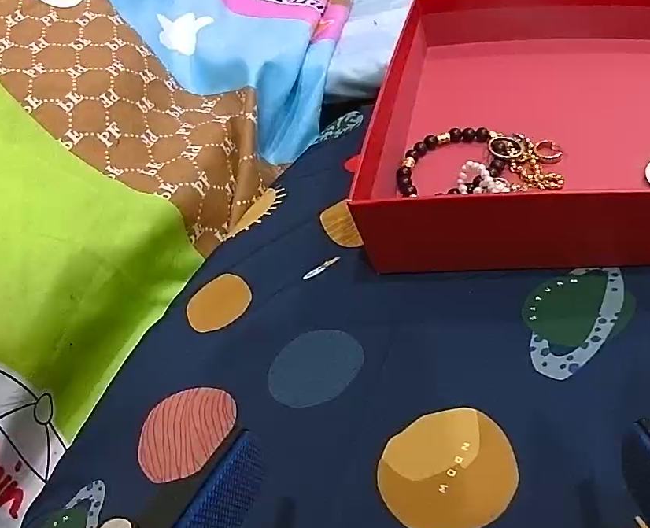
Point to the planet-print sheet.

[437, 345]

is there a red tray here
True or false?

true

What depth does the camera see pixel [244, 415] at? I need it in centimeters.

18.6 cm

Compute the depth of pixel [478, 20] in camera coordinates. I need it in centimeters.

33.4 cm

